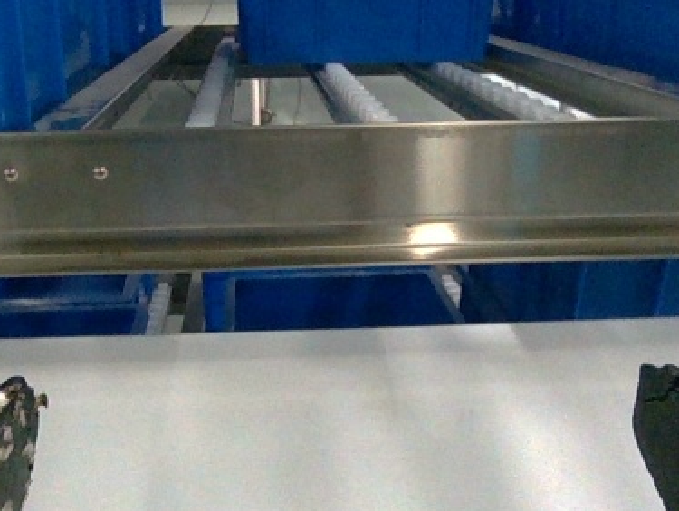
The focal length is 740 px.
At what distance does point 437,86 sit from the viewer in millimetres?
931

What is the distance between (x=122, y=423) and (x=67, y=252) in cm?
11.8

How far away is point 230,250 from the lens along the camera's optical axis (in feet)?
1.586

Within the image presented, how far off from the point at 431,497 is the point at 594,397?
15.4 cm

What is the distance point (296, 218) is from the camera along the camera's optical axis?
0.480 metres

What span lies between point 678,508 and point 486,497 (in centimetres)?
35.8

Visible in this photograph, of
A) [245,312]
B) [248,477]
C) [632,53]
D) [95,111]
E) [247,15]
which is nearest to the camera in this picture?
[248,477]

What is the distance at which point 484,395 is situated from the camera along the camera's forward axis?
51.4 cm

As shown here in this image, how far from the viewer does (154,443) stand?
460 mm

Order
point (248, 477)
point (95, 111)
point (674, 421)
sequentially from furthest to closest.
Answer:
point (95, 111) → point (248, 477) → point (674, 421)

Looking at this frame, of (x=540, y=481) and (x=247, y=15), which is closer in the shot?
(x=540, y=481)

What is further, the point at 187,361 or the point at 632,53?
the point at 632,53

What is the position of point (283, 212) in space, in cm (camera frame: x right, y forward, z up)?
(-3.7, 47.7, 2.8)

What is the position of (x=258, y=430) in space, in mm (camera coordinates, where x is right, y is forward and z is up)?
(-54, 475, -114)

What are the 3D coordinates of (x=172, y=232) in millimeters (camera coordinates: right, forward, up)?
(-110, 474, 15)

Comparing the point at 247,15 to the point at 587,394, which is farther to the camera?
the point at 247,15

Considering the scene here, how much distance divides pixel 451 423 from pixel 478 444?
2.3 centimetres

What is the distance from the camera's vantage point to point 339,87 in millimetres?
806

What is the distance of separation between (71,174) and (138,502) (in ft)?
0.667

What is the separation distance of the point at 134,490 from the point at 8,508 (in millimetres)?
365

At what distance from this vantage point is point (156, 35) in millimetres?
1143

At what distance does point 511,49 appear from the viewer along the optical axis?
91.4 centimetres

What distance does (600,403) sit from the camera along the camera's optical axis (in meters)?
0.514
